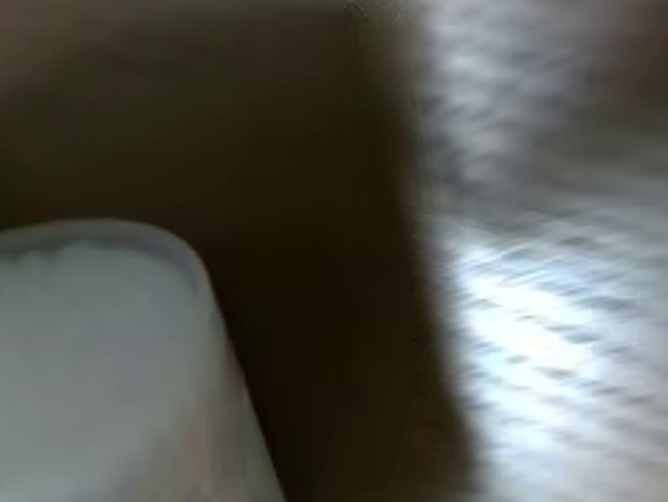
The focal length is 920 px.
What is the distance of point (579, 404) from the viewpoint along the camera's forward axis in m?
0.118

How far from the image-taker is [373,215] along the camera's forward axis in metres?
0.114

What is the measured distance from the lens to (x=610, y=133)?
3.90 inches

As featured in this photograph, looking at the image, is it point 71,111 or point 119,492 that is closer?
point 119,492

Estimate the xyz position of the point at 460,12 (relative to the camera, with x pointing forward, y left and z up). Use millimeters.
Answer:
(98, -12, 24)

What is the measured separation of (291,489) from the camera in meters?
0.147

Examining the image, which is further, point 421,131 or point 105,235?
point 105,235

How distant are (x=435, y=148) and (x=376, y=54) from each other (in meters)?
0.012

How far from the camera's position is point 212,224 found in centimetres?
12.4

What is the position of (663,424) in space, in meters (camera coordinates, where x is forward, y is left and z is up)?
(0.114, -0.040, -0.021)

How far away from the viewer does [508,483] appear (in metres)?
0.129

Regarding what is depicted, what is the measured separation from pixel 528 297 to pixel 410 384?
0.89 inches

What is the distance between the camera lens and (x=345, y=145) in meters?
0.111

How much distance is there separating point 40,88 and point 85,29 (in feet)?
0.042

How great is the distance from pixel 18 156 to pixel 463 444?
0.076 metres

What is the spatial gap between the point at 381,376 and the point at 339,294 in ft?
0.045

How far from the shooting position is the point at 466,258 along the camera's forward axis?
11.3 cm

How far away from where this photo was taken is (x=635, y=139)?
0.098 metres

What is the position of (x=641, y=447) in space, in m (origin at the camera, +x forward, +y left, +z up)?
(0.117, -0.038, -0.025)

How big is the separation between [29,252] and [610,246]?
82 mm
